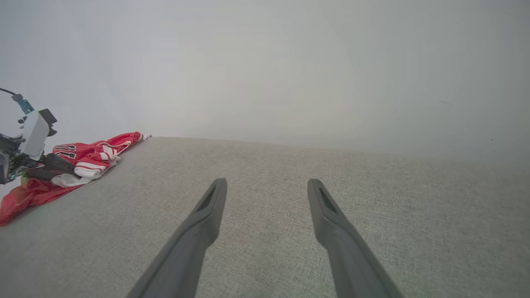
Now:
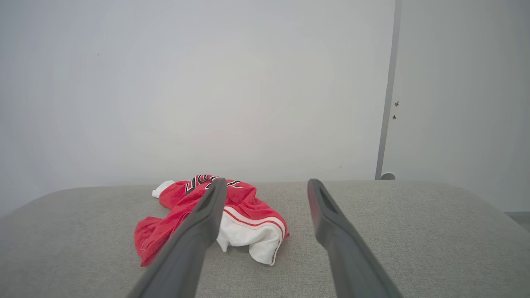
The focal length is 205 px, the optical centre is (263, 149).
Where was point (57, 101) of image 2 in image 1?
[136, 33]
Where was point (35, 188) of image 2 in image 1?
[128, 127]
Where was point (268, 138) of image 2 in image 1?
[408, 87]
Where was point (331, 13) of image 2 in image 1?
out of view
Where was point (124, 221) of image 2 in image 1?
[193, 190]
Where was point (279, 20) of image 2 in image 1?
out of view
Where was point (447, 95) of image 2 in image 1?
out of view
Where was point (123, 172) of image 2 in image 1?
[201, 120]
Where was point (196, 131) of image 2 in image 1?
[291, 72]
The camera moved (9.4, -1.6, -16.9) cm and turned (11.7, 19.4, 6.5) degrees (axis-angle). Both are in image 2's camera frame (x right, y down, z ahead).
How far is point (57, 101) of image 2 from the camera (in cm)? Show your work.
In image 1: (136, 33)
Lens distortion: too large to triangulate
Depth: about 63.2 cm
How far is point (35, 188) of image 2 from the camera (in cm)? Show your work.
In image 1: (128, 127)
Lens distortion: too large to triangulate
Depth: about 78.1 cm
